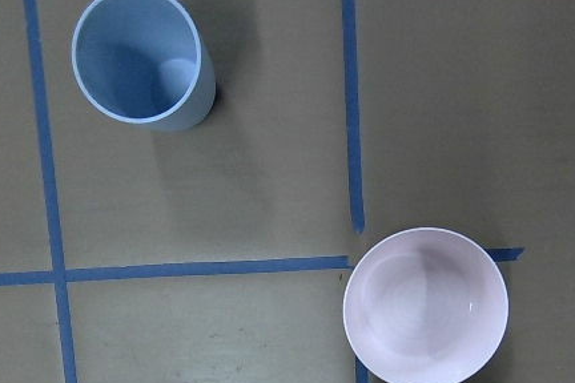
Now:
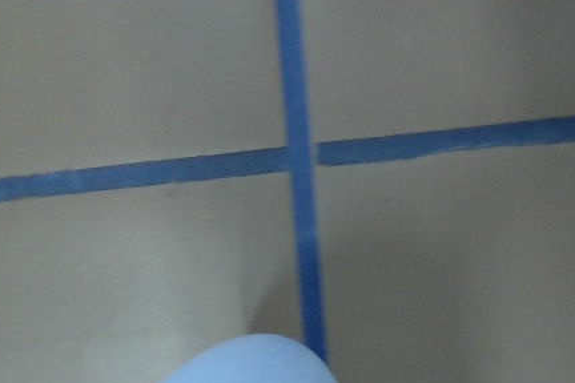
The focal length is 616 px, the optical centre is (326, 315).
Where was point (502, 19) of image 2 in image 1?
out of view
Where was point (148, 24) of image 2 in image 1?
out of view
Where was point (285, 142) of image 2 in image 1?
out of view
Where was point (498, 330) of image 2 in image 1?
[496, 44]
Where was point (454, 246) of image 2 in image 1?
out of view
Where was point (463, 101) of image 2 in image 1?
out of view
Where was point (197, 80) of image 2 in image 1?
out of view
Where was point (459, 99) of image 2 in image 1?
out of view
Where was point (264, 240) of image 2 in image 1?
out of view
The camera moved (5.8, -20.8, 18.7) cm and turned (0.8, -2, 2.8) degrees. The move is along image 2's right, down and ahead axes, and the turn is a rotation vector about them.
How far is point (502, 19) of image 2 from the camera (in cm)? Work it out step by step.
Match in image 1: out of view, so can't triangulate
Depth by eye ≈ 24.9 cm
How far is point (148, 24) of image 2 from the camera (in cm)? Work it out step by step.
Match in image 1: out of view, so can't triangulate
Depth by eye ≈ 25.7 cm
